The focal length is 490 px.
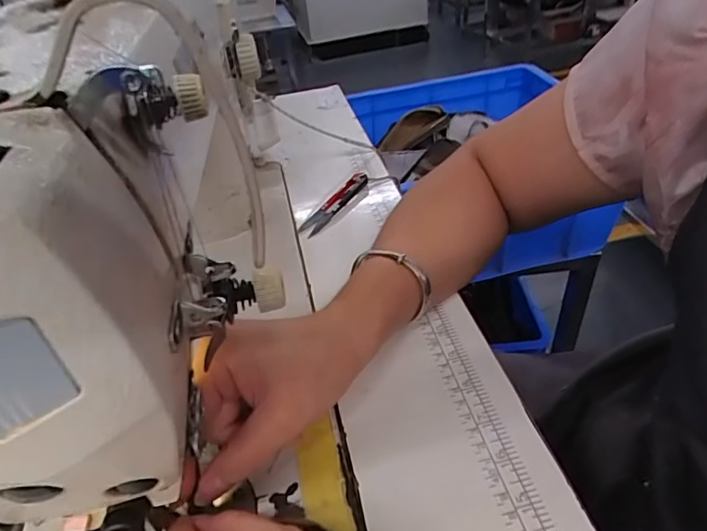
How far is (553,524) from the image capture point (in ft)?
0.815

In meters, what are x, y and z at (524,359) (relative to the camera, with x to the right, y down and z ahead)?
(0.196, 0.107, 0.565)

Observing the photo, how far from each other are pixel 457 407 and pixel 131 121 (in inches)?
9.49

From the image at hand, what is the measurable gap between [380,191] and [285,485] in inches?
12.00

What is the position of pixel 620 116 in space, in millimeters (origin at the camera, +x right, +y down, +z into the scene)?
(160, -89, 297)

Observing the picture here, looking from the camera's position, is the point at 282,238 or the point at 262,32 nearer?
the point at 282,238

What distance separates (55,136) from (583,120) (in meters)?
0.308

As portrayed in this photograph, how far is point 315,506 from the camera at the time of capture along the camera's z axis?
0.268 meters

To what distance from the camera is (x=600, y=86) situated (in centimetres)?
30.9

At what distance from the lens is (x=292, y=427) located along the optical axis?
0.255 metres

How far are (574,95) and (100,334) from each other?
32.4 cm

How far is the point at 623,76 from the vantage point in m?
0.292

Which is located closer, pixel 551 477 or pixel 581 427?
pixel 551 477

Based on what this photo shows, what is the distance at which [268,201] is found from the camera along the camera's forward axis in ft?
1.692

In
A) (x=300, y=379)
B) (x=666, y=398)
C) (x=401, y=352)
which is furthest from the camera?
(x=666, y=398)

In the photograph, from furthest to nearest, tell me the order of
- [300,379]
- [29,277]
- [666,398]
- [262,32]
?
[262,32] > [666,398] > [300,379] > [29,277]

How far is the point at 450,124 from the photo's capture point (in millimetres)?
867

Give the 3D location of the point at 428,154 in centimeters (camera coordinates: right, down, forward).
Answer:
(11.2, -16.5, 73.5)

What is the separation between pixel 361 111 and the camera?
0.892 metres

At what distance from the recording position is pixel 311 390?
26.2 cm

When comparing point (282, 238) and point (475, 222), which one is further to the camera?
point (282, 238)

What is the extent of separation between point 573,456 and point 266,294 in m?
0.367

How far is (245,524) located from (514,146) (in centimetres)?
32.6
